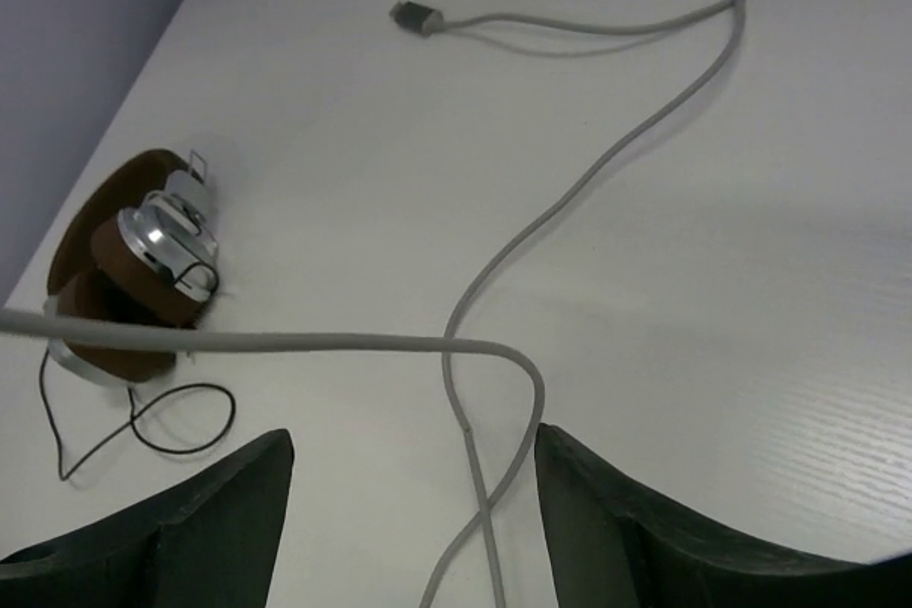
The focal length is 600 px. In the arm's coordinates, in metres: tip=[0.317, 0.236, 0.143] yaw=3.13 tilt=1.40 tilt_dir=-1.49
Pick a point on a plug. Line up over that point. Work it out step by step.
Plug: at (422, 21)
Where the gripper would land: (560, 534)
Offset right in the picture ≈ -0.047 m
Offset up in the picture ≈ 0.337 m
Picture right, in the arm's axes = (cos(yaw), sin(yaw)) = (cos(3.13), sin(3.13)) = (-1.000, 0.012)
Picture up, in the arm's axes = (-sin(yaw), cos(yaw)) = (-0.012, -1.000)
Move = offset right × picture right + offset up × picture up = -0.047 × (-1.000, 0.012) + 0.337 × (-0.012, -1.000) = (0.043, -0.338) m
Target = tip + move = (0.317, 0.236) + (0.043, -0.338) = (0.360, -0.102) m
Distance to move = √(0.043² + (-0.338)²) = 0.341 m
Lined up before moving (within 0.02 m)? 0.341 ≥ 0.02, so no
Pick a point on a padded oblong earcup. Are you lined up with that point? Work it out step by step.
Padded oblong earcup: at (127, 271)
Where the gripper would land: (560, 534)
Offset right in the picture ≈ -0.226 m
Offset up in the picture ≈ 0.166 m
Picture right, in the arm's axes = (cos(yaw), sin(yaw)) = (cos(3.13), sin(3.13)) = (-1.000, 0.012)
Picture up, in the arm's axes = (-sin(yaw), cos(yaw)) = (-0.012, -1.000)
Move = offset right × picture right + offset up × picture up = -0.226 × (-1.000, 0.012) + 0.166 × (-0.012, -1.000) = (0.224, -0.169) m
Target = tip + move = (0.317, 0.236) + (0.224, -0.169) = (0.541, 0.067) m
Distance to move = √(0.224² + (-0.169)²) = 0.281 m
Lined up (within 0.02 m)? 0.281 ≥ 0.02, so no
